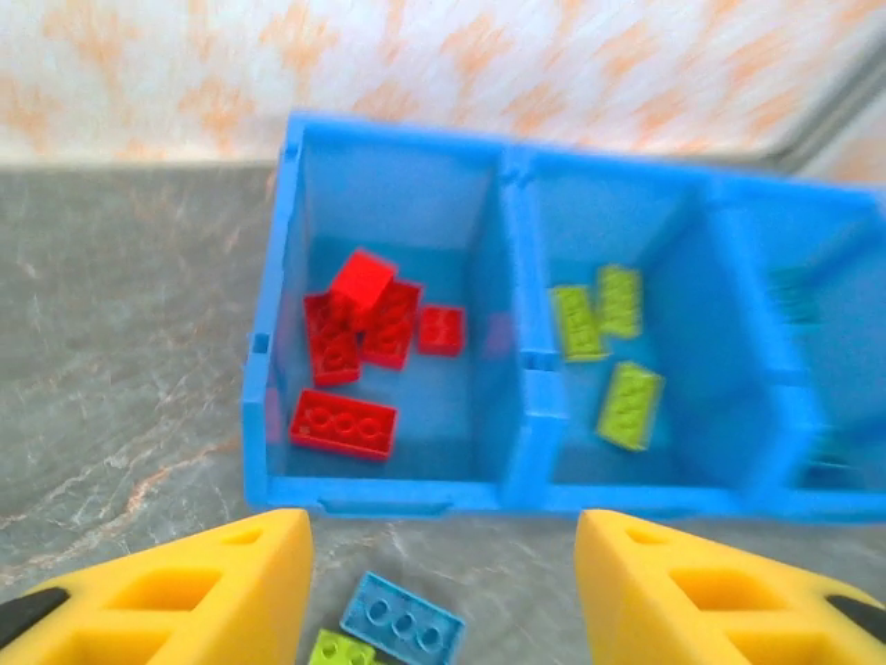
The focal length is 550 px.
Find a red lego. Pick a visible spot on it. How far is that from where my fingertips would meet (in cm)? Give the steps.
Where the fingertips would meet: pixel (443, 535), depth: about 9.4 cm
Red lego: pixel (334, 423), depth: about 34.7 cm
Ahead = object depth - fingertip depth = 34.7 - 9.4 = 25.3 cm
Right of the fingertips: about -6.6 cm
Down from the fingertips: about 2.2 cm
Total distance = sqrt(ahead^2 + right^2 + down^2) = sqrt(25.3^2 + (-6.6)^2 + 2.2^2) = 26.2 cm
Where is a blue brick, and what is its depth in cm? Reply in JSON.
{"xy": [389, 617], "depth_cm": 30.3}
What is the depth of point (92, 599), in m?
0.06
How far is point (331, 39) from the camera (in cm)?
41.9
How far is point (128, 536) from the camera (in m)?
0.32
